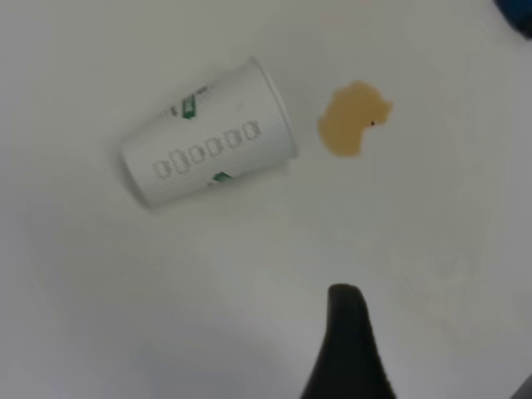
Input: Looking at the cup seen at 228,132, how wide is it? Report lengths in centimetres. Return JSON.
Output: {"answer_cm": 7.0}
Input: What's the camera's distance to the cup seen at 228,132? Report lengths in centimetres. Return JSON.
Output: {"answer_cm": 36.7}
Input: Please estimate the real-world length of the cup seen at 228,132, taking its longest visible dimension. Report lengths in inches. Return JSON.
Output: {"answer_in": 4.8}
